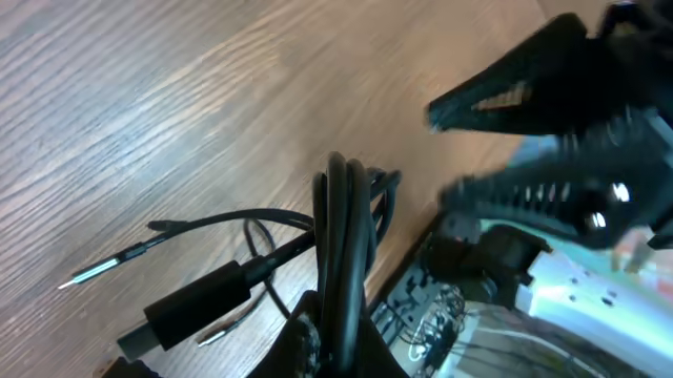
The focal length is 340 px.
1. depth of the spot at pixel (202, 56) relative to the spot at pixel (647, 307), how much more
It's 71 millimeters deeper.
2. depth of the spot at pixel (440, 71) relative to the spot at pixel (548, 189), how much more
It's 390 millimeters deeper.
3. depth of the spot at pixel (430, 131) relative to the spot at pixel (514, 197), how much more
It's 372 millimeters deeper.
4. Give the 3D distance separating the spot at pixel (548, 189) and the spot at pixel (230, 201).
Roughly 313 millimeters in a straight line.
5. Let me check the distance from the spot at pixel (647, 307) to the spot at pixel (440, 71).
Best guess: 392 millimeters.
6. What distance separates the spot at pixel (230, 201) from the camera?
Estimated at 379 millimeters.
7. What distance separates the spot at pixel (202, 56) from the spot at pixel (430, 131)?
It comes to 333 millimeters.
